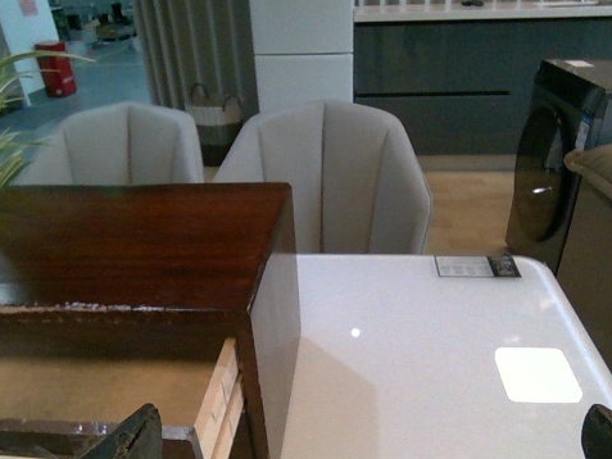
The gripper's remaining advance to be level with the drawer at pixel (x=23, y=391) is 10.0 inches.
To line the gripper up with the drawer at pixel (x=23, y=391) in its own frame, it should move 10.4 inches to the left and 8.0 inches down.
